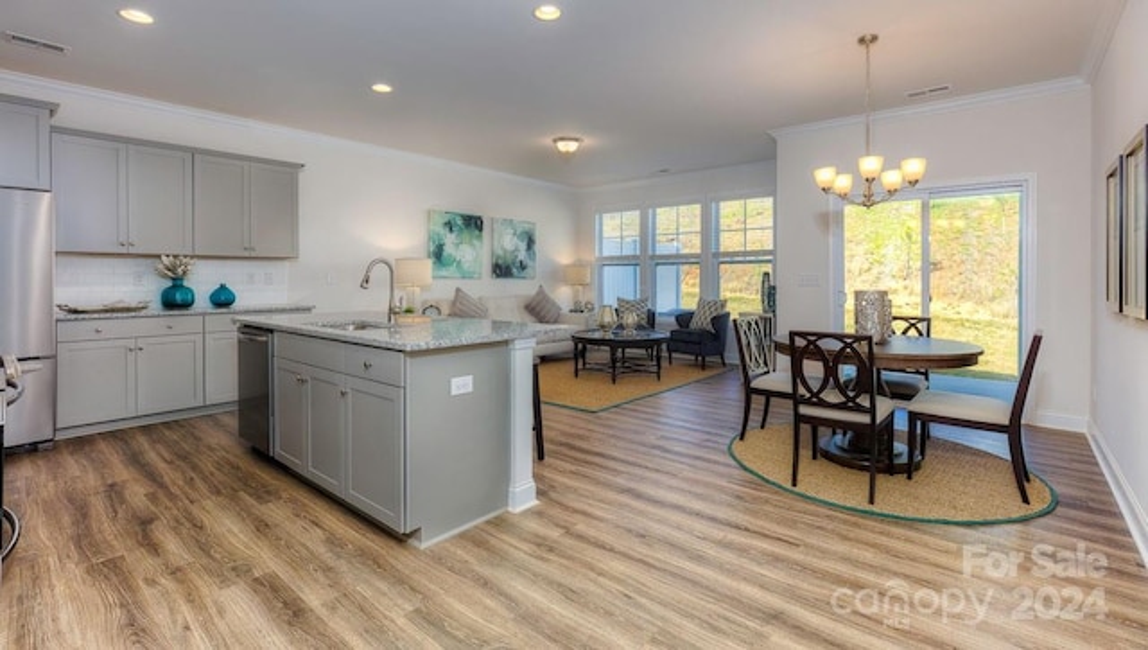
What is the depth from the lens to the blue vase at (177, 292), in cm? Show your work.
Edges: (160, 296), (195, 296)
True span across the line of sight ≈ 30.3 cm
Span in the image = 195 − 160 = 35 px
Focal length ≈ 560 px
Depth = focal length × true span ÷ span in the image = 560 × 30.3 ÷ 35 = 484.8 cm
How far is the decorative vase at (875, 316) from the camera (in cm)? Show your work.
Edges: (876, 289), (876, 343)
True span across the line of sight ≈ 34.2 cm
Span in the image = 343 − 289 = 54 px
Depth = focal length × true span ÷ span in the image = 560 × 34.2 ÷ 54 = 354.7 cm
